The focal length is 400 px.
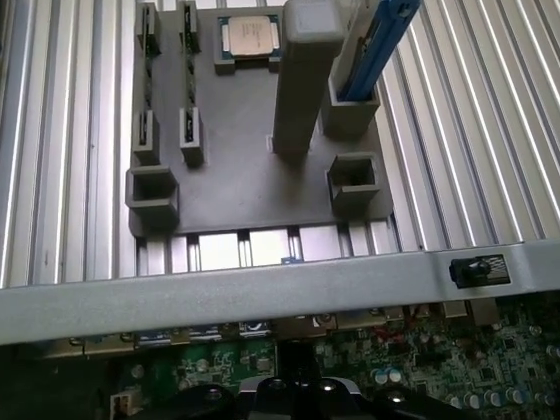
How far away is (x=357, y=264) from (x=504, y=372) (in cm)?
20.6

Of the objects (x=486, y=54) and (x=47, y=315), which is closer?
(x=47, y=315)

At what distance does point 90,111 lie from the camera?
1.086 feet

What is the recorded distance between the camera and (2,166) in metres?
0.306

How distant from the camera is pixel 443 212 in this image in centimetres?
32.2

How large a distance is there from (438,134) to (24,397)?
0.342 meters

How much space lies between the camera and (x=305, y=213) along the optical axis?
1.018 feet

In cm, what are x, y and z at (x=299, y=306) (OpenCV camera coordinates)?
(0.6, 3.0, 12.3)

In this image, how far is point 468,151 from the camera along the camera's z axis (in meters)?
0.344

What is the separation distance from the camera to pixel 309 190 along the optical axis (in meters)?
0.317

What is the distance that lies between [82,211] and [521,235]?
0.348 meters

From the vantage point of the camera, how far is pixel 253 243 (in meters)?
0.304

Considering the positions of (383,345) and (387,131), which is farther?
(387,131)

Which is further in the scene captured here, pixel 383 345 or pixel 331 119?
pixel 331 119

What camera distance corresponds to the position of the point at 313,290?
0.411 ft

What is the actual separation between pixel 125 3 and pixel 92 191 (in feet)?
0.650

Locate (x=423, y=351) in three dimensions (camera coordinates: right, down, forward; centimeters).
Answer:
(9.6, 9.5, 26.7)

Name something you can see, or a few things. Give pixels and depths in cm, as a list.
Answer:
- grooved aluminium worktop [506, 132]: 35.3 cm
